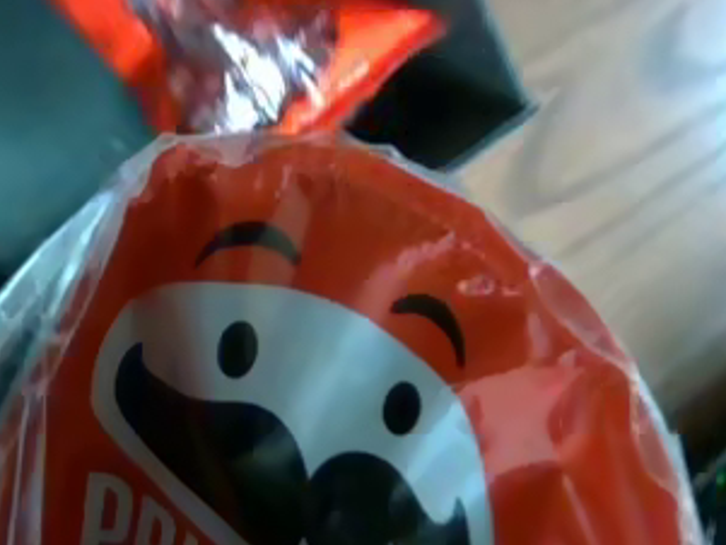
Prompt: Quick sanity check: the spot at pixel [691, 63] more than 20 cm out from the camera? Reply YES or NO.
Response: YES

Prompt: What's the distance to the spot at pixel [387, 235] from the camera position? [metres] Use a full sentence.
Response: In camera coordinates, the spot at pixel [387, 235] has a depth of 0.086 m.

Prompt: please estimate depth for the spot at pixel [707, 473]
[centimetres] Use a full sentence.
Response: The spot at pixel [707, 473] lies at roughly 42.6 cm from the camera.

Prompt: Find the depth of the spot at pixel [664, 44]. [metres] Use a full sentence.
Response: From where the picture was taken, the spot at pixel [664, 44] is about 0.392 m away.

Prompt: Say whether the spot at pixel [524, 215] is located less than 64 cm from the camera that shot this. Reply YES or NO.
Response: YES

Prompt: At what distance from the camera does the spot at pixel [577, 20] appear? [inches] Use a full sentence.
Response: The z-distance from the camera to the spot at pixel [577, 20] is 14.4 in.

